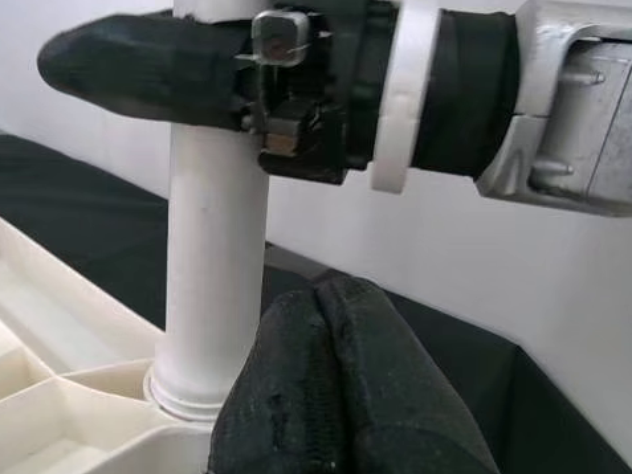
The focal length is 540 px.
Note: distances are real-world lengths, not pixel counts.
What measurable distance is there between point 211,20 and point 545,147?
0.104 meters

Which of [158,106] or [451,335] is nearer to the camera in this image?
[158,106]

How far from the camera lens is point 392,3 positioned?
0.472ft

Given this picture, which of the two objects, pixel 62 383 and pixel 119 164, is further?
pixel 119 164

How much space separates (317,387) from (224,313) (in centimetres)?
15.4

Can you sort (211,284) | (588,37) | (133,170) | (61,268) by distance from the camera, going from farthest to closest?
(133,170), (61,268), (211,284), (588,37)

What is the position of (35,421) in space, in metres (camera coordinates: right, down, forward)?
(-0.118, 0.078, 0.219)

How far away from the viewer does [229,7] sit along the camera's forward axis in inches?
6.51

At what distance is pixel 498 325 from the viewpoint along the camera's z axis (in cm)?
39.4

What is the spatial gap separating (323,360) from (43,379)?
21.2cm

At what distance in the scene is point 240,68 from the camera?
0.474 ft

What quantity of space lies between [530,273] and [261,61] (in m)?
0.289

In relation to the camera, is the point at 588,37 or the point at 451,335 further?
the point at 451,335

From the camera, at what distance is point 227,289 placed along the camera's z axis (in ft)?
0.691

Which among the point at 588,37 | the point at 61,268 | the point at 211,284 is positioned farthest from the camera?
the point at 61,268

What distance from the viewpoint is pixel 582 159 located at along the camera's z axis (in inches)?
5.62

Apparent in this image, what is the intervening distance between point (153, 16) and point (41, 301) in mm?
237

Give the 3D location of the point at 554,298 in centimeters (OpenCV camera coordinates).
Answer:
(15.8, 4.1, 36.7)

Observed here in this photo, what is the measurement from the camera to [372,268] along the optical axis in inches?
17.32

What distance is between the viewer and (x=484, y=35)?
0.462 ft

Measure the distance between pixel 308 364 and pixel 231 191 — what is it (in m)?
0.131

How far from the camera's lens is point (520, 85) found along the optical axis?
14.0 centimetres

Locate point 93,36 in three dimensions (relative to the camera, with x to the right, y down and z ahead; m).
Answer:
(-0.062, -0.056, 0.149)
